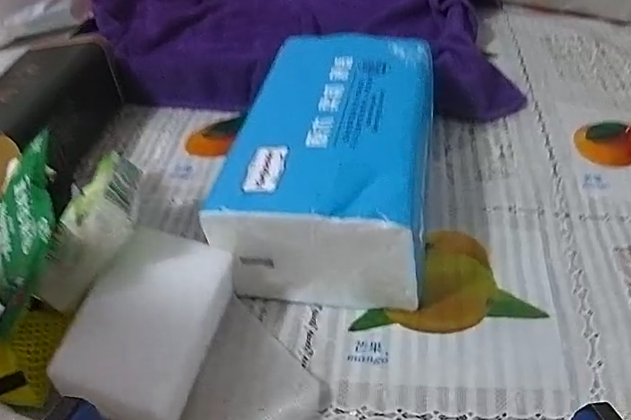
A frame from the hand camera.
(1) Ignore everything else; how wide is the blue tissue pack?
(A) 4.8 cm
(B) 8.7 cm
Solution: (B) 8.7 cm
(2) please estimate depth for the purple towel at (x=196, y=36)
(A) 11.7 cm
(B) 45.3 cm
(C) 23.0 cm
Solution: (B) 45.3 cm
(3) How far are the white foam block at (x=132, y=350) and the purple towel at (x=196, y=36) from each other?
(A) 34.7 cm
(B) 12.6 cm
(C) 57.5 cm
(D) 20.9 cm
Solution: (A) 34.7 cm
(4) Please tell me the depth of the blue tissue pack as seen from the camera.
(A) 13.6 cm
(B) 8.6 cm
(C) 21.7 cm
Solution: (C) 21.7 cm
